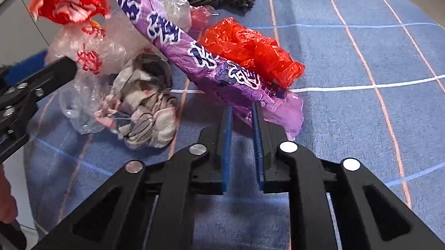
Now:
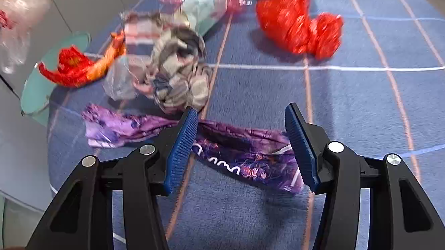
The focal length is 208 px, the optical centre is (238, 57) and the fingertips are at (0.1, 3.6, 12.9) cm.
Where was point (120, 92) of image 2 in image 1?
[86, 126]
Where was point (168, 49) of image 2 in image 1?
[130, 82]
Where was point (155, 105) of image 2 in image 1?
[119, 140]
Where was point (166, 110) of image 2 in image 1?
[130, 147]
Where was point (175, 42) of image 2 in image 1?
[137, 75]
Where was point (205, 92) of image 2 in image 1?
[172, 126]
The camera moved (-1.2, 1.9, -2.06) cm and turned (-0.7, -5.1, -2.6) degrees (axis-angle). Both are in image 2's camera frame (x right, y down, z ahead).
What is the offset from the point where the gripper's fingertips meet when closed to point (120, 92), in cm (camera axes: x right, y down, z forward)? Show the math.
Match in image 1: (86, 126)
Lens distortion: too large to triangulate
Depth by eye ≈ 17.0 cm
Right of the camera ≈ -11.0 cm
Down from the camera ≈ 3.3 cm
Offset = (right, down, depth) - fingertips = (-11.0, 3.3, 17.0) - (0.1, 3.6, 12.9) = (-11.1, -0.3, 4.1) cm
Is that point where the fingertips would close? no
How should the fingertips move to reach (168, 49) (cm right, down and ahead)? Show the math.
Match in image 1: (130, 82)
Lens distortion: too large to triangulate
Depth by eye ≈ 17.3 cm
Right of the camera ≈ -6.1 cm
Down from the camera ≈ -0.7 cm
Offset = (right, down, depth) - fingertips = (-6.1, -0.7, 17.3) - (0.1, 3.6, 12.9) = (-6.2, -4.3, 4.4) cm
Is that point where the fingertips would close? no
